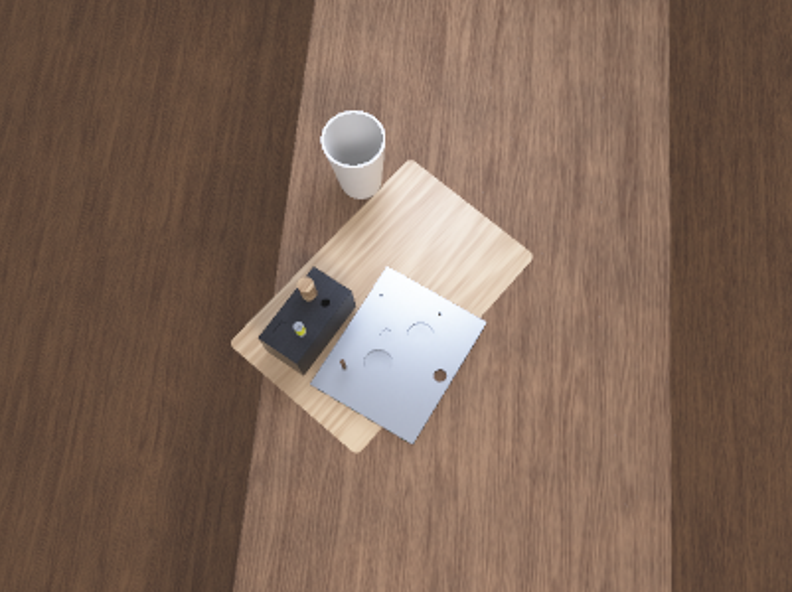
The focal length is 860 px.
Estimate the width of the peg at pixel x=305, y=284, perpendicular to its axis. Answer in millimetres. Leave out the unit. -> 20
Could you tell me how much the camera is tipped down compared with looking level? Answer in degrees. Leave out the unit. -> 70
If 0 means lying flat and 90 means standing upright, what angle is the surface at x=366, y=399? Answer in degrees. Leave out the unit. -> 1
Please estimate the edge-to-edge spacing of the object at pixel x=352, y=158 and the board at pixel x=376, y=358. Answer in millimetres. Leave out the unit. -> 106
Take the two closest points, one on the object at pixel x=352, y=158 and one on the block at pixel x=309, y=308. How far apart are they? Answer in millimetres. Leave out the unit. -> 124
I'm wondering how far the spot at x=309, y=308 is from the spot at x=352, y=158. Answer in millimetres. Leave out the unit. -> 240
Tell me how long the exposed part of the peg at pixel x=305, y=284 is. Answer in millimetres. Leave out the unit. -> 31
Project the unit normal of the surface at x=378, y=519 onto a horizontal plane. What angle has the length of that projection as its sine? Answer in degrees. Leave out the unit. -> 0
